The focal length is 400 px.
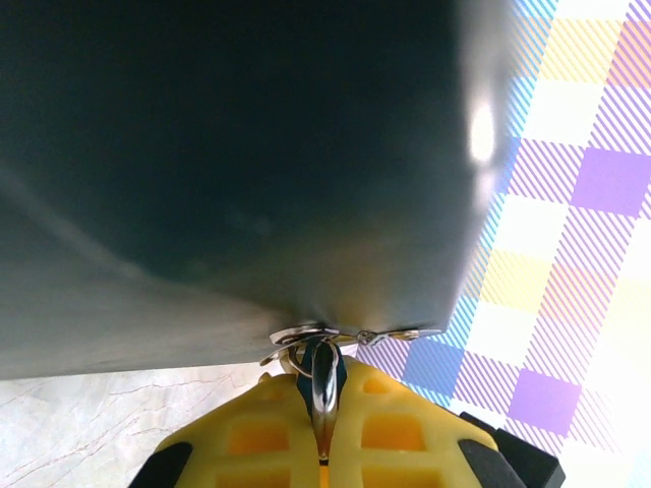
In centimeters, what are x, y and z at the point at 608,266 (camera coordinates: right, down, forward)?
(42.4, 3.2, 57.9)

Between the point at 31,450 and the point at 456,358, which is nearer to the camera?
the point at 31,450

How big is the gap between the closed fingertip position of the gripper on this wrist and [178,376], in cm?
14.6

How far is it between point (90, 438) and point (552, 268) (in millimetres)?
633

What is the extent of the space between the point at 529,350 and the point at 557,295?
0.097 m

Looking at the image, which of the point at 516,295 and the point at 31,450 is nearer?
the point at 31,450

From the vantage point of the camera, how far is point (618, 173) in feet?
1.860

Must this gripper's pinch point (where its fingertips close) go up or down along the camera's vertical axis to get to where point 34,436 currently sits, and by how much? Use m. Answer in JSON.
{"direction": "down", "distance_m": 0.033}

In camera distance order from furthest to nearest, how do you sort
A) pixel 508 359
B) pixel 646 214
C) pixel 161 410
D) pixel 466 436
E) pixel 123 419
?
1. pixel 508 359
2. pixel 646 214
3. pixel 161 410
4. pixel 123 419
5. pixel 466 436

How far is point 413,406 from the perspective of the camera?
0.238 ft

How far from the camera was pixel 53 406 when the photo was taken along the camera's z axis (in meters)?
0.145

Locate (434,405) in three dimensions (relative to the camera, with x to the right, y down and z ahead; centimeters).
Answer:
(2.2, 3.0, 7.5)

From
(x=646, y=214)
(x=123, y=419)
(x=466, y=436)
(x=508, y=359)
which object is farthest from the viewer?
(x=508, y=359)

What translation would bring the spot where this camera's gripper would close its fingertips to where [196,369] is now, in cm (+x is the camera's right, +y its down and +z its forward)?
(-7.1, 3.5, 13.4)

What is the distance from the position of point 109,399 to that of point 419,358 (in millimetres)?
593

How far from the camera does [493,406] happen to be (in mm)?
650

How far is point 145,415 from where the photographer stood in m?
0.195

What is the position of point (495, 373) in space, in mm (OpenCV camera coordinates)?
(286, 209, 645)

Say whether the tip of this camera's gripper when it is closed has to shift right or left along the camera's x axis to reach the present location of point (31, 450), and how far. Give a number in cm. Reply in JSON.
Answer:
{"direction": "left", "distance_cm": 10.4}

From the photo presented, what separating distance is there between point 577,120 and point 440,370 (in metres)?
0.443

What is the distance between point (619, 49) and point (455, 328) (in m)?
0.471

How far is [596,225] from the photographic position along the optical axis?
581 millimetres

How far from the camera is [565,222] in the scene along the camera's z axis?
595 millimetres

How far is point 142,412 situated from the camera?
192 millimetres

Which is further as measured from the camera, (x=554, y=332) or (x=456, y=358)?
(x=456, y=358)

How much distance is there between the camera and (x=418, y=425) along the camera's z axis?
0.068m

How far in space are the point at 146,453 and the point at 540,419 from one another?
633 mm
